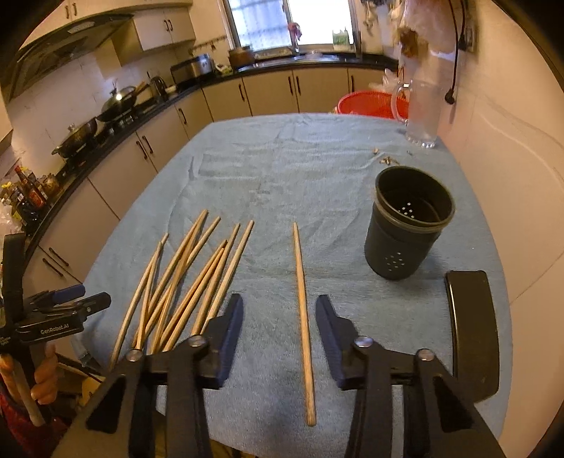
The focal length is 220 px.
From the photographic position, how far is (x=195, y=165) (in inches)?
17.60

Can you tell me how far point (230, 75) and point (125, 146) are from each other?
0.910 m

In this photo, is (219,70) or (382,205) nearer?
(382,205)

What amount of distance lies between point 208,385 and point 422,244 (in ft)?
0.624

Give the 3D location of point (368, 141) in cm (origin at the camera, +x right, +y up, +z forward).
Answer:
(19.7, 22.1, 40.0)

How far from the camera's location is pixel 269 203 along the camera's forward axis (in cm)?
32.3

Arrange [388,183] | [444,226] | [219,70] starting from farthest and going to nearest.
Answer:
[219,70]
[388,183]
[444,226]

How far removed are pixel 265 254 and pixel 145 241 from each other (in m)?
0.219

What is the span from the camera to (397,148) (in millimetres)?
372

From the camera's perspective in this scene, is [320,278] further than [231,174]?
No

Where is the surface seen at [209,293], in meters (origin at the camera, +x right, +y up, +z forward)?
(-0.079, -0.058, 0.241)

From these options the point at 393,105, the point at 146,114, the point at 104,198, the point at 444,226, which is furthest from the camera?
the point at 146,114

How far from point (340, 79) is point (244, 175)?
1.255 meters

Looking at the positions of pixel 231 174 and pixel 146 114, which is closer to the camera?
pixel 231 174

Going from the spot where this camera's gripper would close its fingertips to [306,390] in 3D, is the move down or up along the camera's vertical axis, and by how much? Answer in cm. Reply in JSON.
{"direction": "down", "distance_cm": 9.4}

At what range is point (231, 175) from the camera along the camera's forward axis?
390 millimetres

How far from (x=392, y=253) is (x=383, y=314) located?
0.211 feet

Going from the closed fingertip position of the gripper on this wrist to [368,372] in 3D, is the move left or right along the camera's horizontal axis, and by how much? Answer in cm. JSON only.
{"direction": "right", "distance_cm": 2.9}

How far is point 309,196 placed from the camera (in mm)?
319

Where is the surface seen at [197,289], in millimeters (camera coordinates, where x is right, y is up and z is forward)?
(-97, -55, 248)

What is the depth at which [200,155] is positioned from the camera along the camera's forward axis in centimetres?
47.3

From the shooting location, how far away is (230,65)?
4.695ft

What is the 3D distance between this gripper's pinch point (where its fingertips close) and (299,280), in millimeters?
107

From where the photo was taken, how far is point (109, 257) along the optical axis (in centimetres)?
31.8

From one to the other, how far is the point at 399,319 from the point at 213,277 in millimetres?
218

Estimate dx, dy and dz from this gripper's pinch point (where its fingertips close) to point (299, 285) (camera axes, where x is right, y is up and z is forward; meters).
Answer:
(0.023, -0.008, 0.102)

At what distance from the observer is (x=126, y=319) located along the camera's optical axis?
23.1cm
